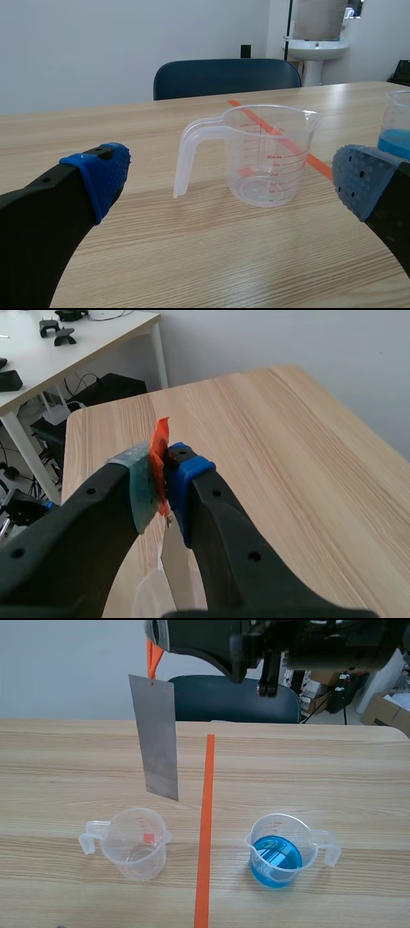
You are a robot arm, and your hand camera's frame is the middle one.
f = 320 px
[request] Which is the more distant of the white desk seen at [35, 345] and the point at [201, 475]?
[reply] The white desk seen at [35, 345]
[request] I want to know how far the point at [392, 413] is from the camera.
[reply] 98.5 centimetres
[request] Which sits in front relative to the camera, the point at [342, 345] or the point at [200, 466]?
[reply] The point at [200, 466]
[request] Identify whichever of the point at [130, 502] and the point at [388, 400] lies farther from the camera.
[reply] The point at [388, 400]
